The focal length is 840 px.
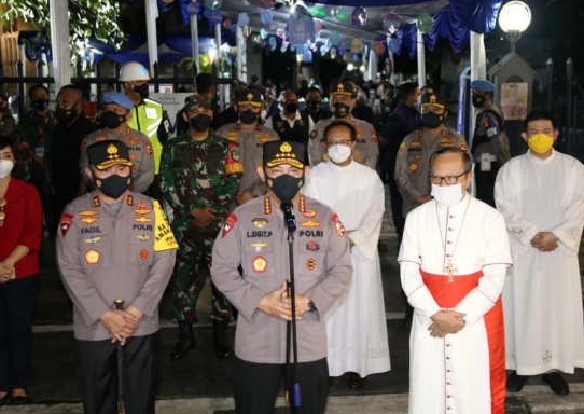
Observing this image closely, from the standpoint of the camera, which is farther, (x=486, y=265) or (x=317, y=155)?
(x=317, y=155)

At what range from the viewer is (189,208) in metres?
7.29

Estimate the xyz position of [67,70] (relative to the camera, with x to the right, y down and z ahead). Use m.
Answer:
(-2.72, -1.65, 10.22)

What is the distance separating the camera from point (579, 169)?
653cm

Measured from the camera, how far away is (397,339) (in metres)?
7.92

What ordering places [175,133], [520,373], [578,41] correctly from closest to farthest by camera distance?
1. [520,373]
2. [175,133]
3. [578,41]

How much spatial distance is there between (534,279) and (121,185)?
3.37m

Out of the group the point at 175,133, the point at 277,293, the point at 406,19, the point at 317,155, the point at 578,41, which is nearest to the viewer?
the point at 277,293

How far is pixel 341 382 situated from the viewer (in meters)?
6.83

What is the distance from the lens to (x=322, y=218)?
4.91 m

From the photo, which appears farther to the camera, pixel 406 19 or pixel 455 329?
pixel 406 19

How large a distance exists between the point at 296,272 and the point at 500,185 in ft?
8.23

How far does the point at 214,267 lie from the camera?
482cm

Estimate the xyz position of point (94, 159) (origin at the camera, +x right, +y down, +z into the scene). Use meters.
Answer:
(-1.18, -0.29, 5.01)

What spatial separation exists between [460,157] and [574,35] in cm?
2032

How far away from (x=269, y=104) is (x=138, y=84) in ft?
51.8

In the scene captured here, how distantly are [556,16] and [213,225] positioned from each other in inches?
754

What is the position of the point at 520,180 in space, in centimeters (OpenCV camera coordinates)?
(180, -21, 659)

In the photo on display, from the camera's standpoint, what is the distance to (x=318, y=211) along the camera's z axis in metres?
4.92

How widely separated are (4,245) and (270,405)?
252 cm

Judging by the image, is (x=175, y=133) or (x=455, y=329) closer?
(x=455, y=329)

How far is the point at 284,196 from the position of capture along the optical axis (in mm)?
4798

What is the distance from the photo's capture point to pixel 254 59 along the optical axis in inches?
1461
